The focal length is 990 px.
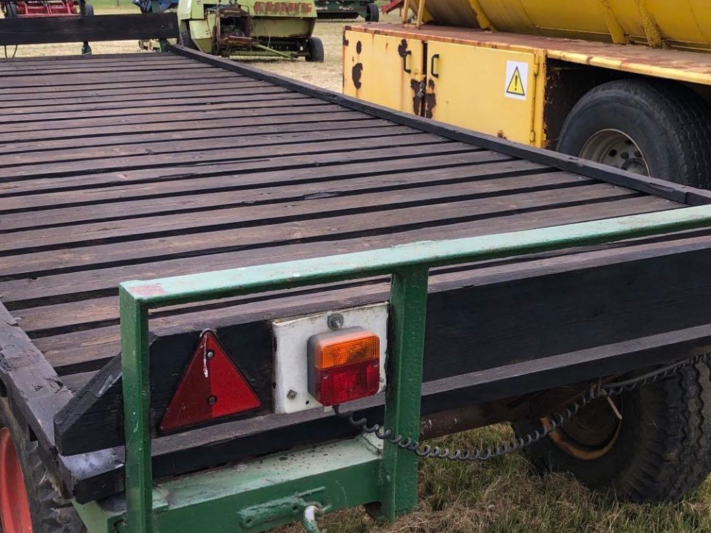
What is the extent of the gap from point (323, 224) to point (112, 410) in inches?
54.2

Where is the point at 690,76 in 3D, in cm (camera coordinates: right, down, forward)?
(165, -93, 488)

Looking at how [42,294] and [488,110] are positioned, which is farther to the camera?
[488,110]

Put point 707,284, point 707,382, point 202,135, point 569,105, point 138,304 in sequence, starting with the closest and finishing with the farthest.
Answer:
point 138,304, point 707,284, point 707,382, point 202,135, point 569,105

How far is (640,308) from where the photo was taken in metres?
2.12

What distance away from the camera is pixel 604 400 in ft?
10.7

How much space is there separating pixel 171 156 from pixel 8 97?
1834mm

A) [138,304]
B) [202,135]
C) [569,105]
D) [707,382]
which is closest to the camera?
[138,304]

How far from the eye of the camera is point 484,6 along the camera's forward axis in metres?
7.14

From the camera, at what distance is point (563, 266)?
6.67ft

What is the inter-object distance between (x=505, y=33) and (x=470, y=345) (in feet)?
18.1

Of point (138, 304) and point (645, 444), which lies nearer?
point (138, 304)

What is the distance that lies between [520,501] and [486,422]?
32.2 inches

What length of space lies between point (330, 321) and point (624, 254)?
691 mm

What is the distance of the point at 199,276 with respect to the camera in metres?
1.68

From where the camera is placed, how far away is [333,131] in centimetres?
457

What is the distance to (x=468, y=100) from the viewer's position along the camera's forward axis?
6.77 meters

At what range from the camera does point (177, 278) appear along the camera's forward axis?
166 centimetres

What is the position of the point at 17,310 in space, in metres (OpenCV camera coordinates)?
(-0.81, 0.11, 2.40)

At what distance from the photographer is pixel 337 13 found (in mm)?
26471

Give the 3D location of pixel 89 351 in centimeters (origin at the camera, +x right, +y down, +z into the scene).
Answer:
(-58, 18, 217)

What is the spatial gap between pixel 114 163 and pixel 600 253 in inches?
84.2
